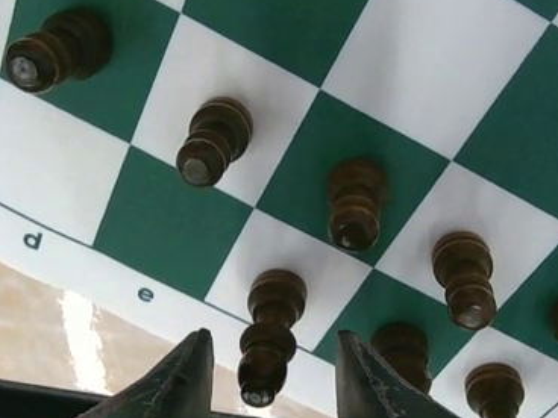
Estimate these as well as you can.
- distance gripper fingertips→the board @ x=487, y=46?
- The board @ x=487, y=46 lies roughly 8.5 cm from the fingertips.
